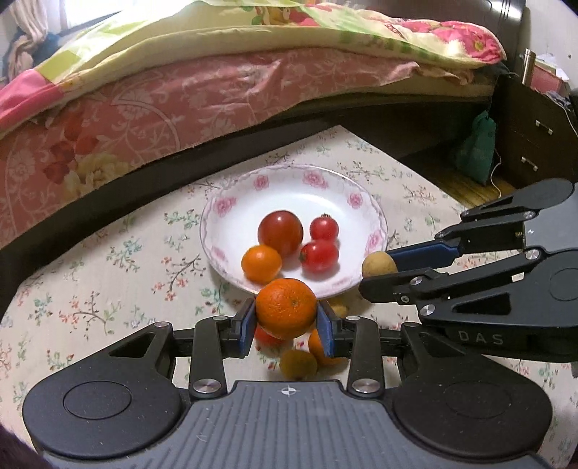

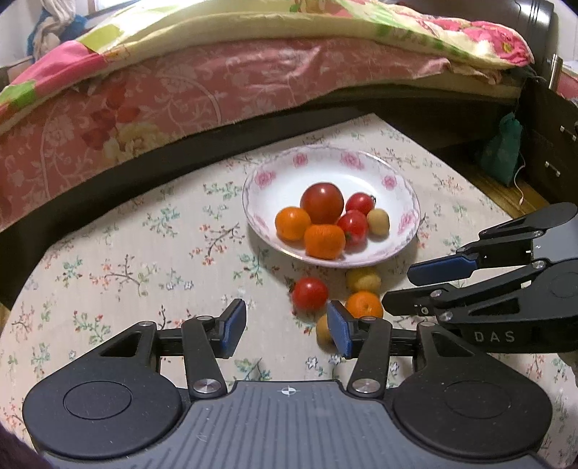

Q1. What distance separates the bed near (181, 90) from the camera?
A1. Its depth is about 27.1 cm.

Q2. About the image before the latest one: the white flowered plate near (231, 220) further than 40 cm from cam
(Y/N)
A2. N

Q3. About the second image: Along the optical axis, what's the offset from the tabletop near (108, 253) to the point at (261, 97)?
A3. 6.5 cm, approximately.

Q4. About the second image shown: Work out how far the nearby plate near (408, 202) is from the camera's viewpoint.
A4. Estimated at 26.2 cm.

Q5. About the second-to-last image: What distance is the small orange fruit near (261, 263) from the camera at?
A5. 22.0 cm from the camera.

